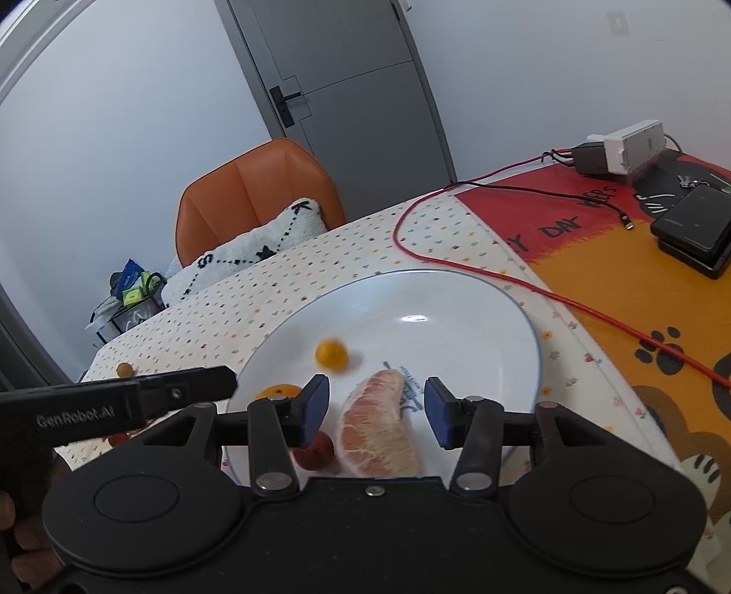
Estimate depth: the surface at [117, 202].

5.1ft

I need the actual distance from the surface at [389, 380] to the surface at [541, 303], not the on-screen one.

0.4ft

Order the surface at [160, 114] and the surface at [389, 380] by distance to the camera: which is closest?

the surface at [389, 380]

Checking: how far is the surface at [157, 82] from my camera right now?

4.2ft

What distance is there between the surface at [131, 208] and the surface at [157, 82]?

2.5ft

How far does the surface at [496, 137] lie from the point of view of this shot?

3.9ft

The surface at [541, 303] — depth?

0.8ft

distance from camera to the surface at [131, 208]?

5.3ft

